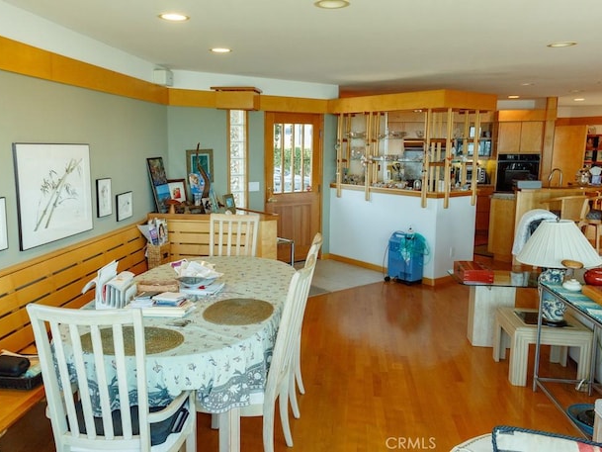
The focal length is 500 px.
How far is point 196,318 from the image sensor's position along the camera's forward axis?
244 cm

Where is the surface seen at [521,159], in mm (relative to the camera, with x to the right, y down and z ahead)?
(3908, -1174, 8879)

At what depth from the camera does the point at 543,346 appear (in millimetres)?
4193

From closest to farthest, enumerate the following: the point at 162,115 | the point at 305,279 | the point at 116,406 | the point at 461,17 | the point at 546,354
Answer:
the point at 116,406, the point at 305,279, the point at 461,17, the point at 546,354, the point at 162,115

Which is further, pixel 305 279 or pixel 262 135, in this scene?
pixel 262 135

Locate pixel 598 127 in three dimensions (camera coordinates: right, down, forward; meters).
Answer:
(6.04, -2.01, 10.16)

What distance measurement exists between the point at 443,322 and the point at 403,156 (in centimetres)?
243

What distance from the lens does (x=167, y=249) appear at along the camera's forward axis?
4.89m

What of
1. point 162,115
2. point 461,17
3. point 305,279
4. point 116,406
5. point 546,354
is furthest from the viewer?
point 162,115

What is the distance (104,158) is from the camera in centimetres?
406

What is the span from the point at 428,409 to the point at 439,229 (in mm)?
3082

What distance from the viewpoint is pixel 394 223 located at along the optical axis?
6339 mm

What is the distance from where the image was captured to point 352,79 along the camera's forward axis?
6144mm

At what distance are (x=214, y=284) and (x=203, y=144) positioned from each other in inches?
130

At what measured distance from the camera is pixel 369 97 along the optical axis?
20.8 feet

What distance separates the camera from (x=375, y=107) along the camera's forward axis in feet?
20.7

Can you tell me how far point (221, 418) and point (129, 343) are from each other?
59 cm

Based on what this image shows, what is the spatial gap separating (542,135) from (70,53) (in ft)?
25.6

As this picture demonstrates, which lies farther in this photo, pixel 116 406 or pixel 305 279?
pixel 305 279

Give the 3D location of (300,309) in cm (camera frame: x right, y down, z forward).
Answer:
(-1, 44, 263)

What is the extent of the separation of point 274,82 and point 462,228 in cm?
298

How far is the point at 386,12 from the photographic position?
2914 millimetres
